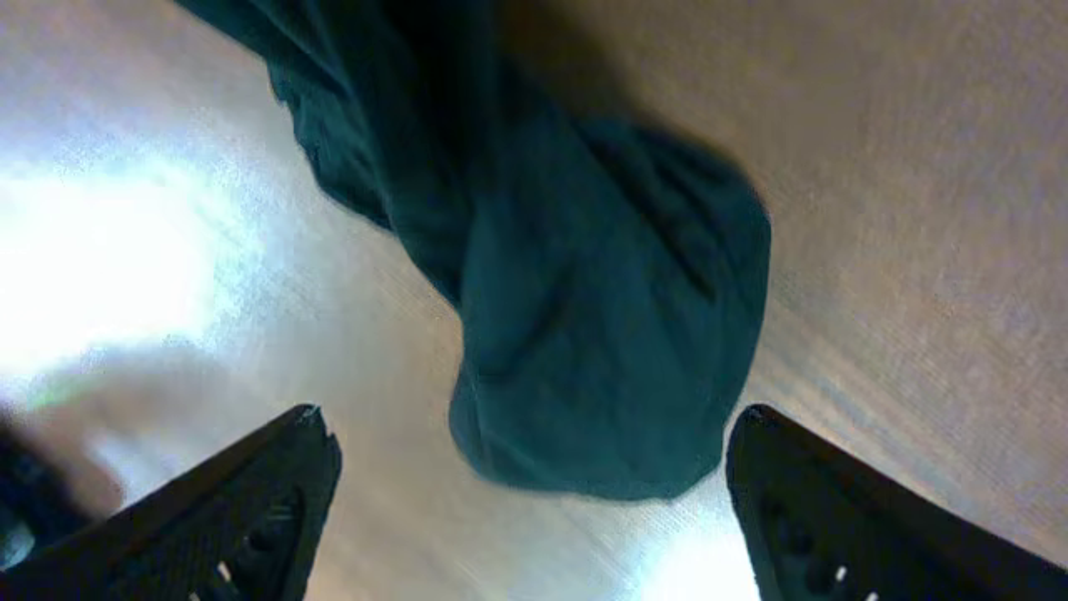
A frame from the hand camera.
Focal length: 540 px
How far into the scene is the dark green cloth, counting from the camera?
About 0.232 m
